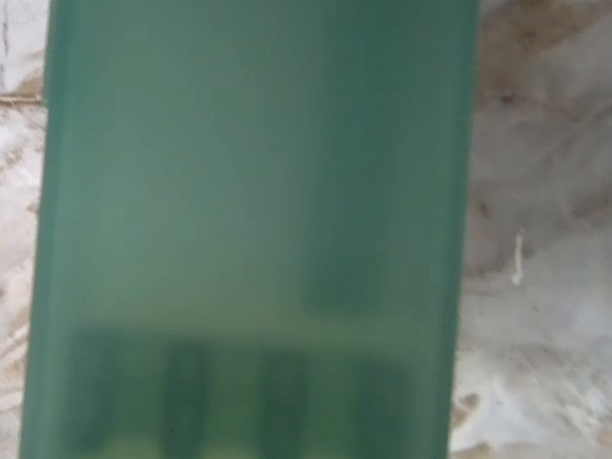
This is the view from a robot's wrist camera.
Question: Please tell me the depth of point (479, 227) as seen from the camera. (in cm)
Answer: Estimated at 17.6 centimeters.

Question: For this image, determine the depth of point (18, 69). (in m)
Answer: I'd say 0.170 meters.

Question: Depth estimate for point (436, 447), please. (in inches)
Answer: Around 2.8 inches.

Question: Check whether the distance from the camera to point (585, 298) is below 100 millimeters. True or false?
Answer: false

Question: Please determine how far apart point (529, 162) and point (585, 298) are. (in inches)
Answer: ~1.9 inches

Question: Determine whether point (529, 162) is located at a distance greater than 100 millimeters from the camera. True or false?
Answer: true

